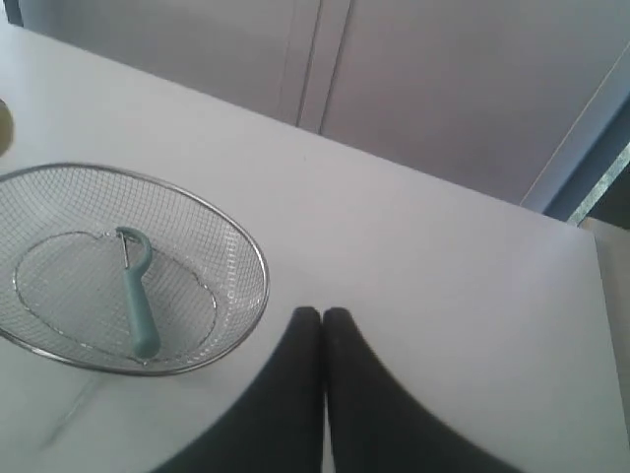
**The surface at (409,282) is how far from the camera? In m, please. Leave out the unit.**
0.608

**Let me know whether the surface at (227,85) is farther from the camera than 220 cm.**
No

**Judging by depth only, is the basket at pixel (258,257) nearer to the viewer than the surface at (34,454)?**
No

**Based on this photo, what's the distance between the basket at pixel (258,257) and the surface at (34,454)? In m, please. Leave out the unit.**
0.243

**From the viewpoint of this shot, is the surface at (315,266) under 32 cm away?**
No

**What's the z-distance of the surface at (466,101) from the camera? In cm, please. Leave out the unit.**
90.5

